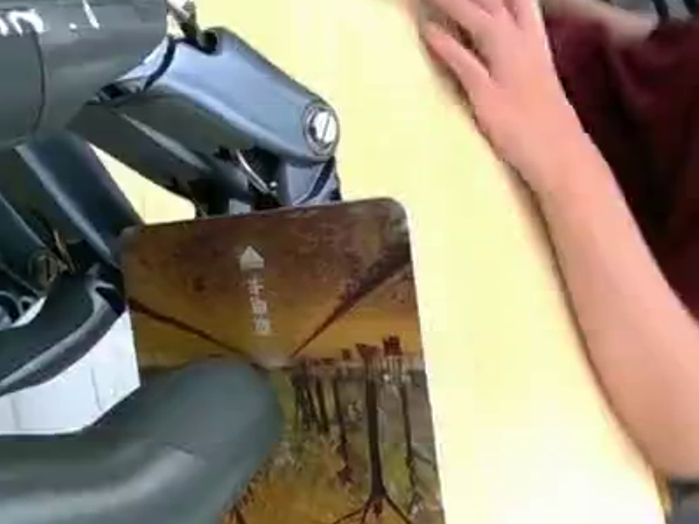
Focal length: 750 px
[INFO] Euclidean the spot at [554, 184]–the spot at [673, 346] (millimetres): 135
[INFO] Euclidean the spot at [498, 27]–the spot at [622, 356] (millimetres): 240
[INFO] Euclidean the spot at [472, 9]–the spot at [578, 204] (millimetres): 148
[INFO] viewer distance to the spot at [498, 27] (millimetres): 505
